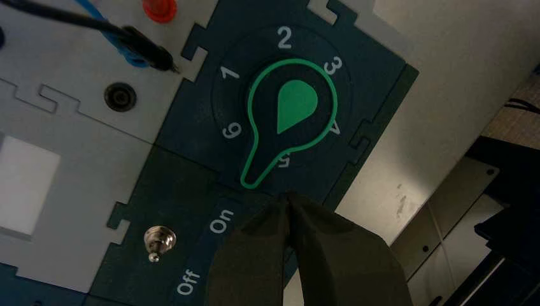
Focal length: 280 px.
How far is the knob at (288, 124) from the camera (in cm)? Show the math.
True span ≈ 3.7 cm
Edge pixels: (249, 121), (330, 128)
Apparent span = √((330 − 249)² + (128 − 121)²) = 81 px
Depth = focal length × true span / apparent span = 280 × 3.7 / 81 = 12.8 cm
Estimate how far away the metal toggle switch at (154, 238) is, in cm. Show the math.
True span ≈ 1.6 cm
Edge pixels: (147, 230), (166, 251)
Apparent span = √((166 − 147)² + (251 − 230)²) = 28 px
Depth = focal length × true span / apparent span = 280 × 1.6 / 28 = 16.0 cm
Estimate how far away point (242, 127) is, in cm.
14.1
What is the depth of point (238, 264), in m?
0.072
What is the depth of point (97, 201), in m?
0.142
